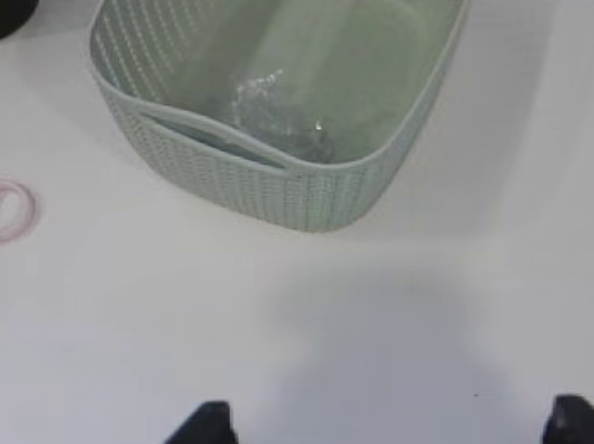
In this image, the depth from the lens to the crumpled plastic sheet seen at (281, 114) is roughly 0.473 m.
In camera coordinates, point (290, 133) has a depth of 0.460 m.
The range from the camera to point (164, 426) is 0.395 m.
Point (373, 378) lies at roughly 0.407 m from the camera.
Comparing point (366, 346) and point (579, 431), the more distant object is point (366, 346).
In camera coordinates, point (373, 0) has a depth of 0.522 m.
